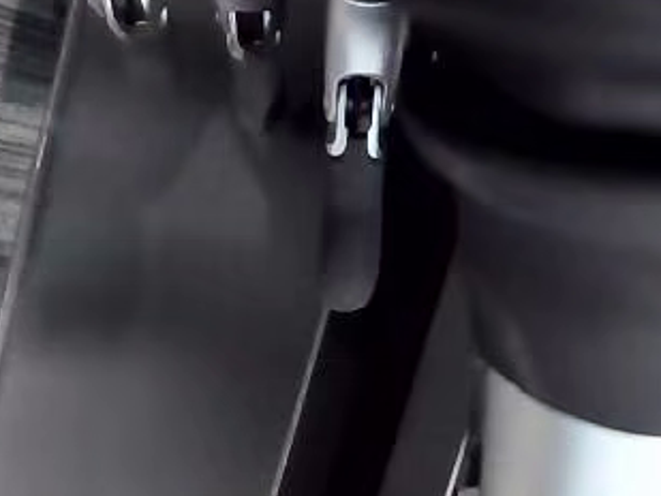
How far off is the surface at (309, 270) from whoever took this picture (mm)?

135 millimeters

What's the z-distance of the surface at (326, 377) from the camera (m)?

0.126 meters

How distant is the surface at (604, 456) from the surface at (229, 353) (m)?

0.108 meters

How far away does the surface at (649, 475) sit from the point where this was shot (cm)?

6.3 centimeters

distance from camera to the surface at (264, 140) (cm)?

15.9 centimeters

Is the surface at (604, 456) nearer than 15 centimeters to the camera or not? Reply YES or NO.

YES

